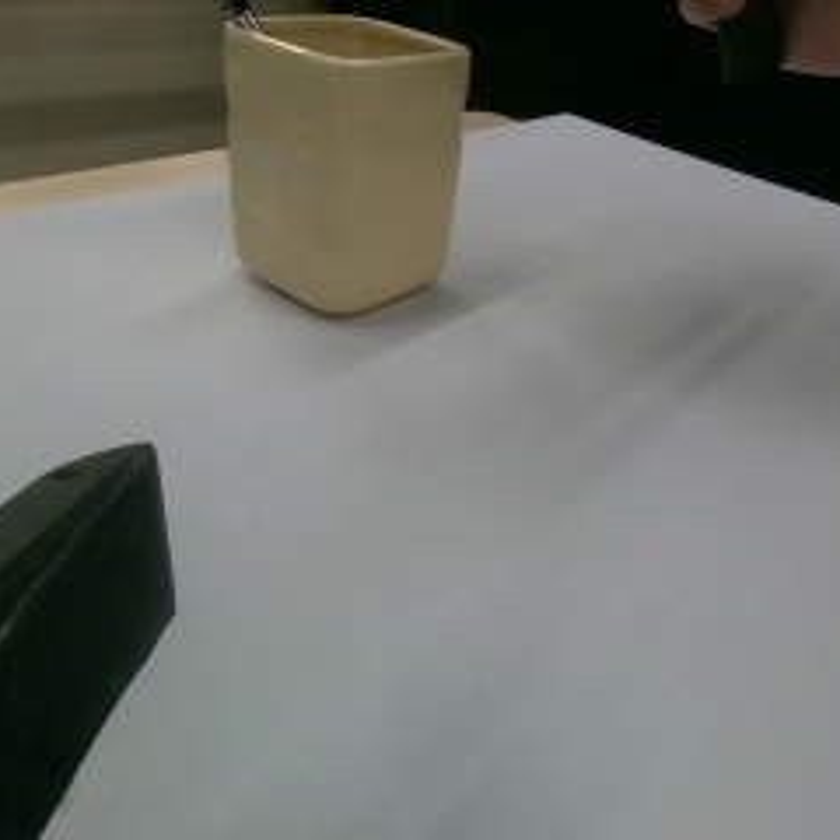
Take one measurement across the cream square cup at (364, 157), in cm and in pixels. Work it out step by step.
Physical size ≈ 10.0 cm
Edge pixels: (229, 157), (460, 157)
Apparent size = 460 − 229 = 231 px
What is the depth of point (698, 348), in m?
0.364
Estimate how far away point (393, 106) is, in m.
0.295
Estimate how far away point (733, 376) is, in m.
0.345
